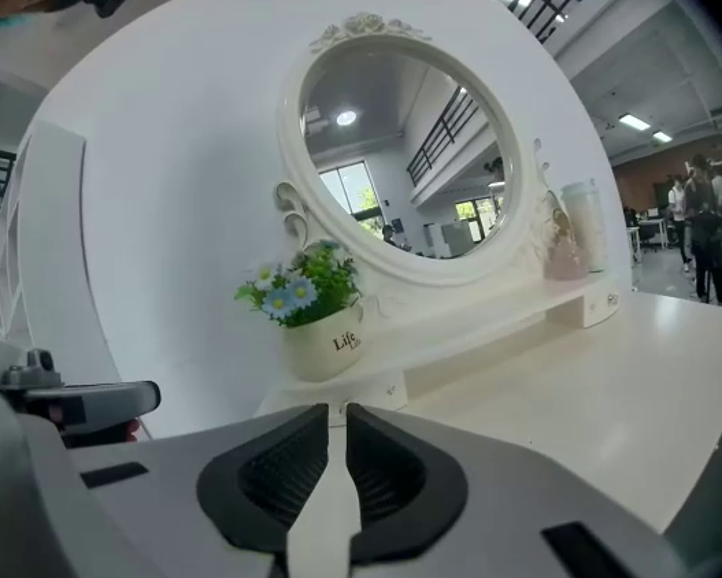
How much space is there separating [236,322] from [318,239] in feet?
0.839

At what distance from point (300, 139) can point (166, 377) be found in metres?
0.661

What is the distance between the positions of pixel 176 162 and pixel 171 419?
717 millimetres

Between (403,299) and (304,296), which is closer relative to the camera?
(304,296)

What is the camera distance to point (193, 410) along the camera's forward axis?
15.64 inches

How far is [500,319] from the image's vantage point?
0.940 ft

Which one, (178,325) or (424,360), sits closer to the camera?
(424,360)

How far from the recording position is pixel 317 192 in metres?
0.337

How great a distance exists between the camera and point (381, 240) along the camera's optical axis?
360 millimetres

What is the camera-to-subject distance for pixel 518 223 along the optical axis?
14.81 inches

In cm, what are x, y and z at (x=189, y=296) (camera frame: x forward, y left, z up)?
(38.5, 39.4, -1.1)

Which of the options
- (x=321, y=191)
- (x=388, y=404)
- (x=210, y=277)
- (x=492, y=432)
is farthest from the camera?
(x=210, y=277)

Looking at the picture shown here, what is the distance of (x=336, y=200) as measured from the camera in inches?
13.49

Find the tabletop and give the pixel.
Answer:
(608, 388)

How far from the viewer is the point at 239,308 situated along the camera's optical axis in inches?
15.52

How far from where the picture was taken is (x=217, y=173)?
14.49 inches

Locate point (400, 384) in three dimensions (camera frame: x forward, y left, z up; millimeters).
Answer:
(276, -59, -134)

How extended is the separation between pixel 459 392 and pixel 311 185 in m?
0.409
